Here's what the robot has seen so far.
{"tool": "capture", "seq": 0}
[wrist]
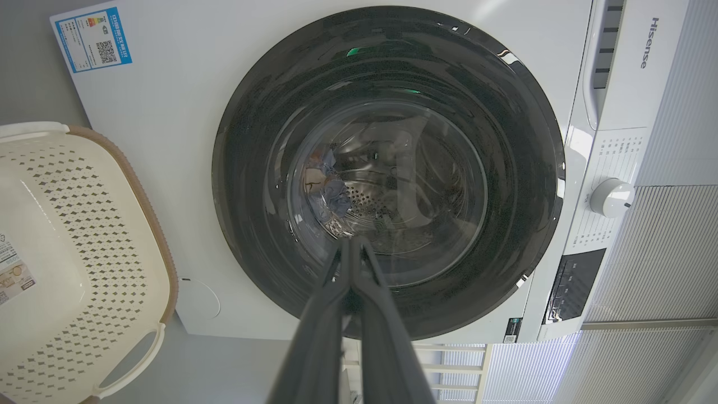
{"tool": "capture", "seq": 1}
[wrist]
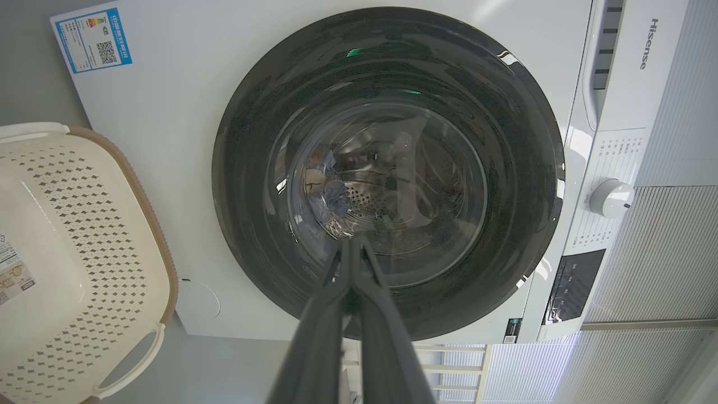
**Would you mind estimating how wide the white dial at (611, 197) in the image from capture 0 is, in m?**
Roughly 0.047 m.

